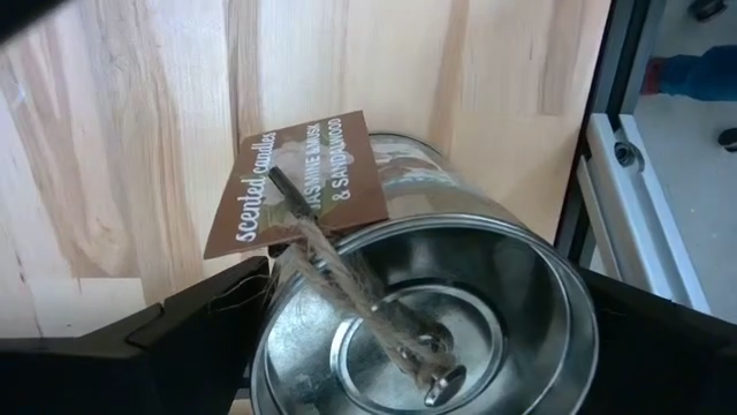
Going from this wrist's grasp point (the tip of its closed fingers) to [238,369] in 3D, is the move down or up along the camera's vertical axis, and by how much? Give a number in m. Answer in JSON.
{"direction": "down", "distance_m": 0.018}

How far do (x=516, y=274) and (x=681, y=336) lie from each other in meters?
0.029

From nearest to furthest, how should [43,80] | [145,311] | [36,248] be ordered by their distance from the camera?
[145,311], [43,80], [36,248]

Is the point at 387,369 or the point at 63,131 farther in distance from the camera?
the point at 63,131

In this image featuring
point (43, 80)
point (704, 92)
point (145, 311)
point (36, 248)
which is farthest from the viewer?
point (704, 92)

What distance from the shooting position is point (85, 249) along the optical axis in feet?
0.514

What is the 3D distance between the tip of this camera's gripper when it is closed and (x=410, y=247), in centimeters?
3.2

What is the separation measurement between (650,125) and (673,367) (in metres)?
1.224

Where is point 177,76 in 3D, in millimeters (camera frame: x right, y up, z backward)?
(-72, 50, -137)

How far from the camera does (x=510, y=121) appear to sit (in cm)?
15.3

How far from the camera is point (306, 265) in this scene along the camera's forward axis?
74 millimetres

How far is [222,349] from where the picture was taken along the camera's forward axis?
8.0 cm

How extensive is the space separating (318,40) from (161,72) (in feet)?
0.193

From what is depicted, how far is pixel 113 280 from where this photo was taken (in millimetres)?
163

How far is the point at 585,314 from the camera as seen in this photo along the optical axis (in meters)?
0.081

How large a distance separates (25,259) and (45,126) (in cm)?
6.0

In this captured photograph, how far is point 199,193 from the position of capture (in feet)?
0.501

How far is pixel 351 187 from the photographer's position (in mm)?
85

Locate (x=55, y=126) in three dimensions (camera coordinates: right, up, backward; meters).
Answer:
(-0.119, 0.032, -0.139)

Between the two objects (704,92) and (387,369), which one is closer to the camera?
(387,369)

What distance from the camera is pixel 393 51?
5.53 inches

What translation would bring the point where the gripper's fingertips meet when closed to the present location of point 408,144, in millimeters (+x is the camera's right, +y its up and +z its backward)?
(4, 44, -30)

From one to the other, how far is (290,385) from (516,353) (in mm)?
54

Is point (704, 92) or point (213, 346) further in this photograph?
point (704, 92)

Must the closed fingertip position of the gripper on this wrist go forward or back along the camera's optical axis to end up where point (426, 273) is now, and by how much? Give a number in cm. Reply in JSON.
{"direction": "back", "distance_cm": 2.7}

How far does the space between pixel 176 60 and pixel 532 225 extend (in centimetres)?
16.1

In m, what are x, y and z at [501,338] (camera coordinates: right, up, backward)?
(0.031, -0.030, -0.089)
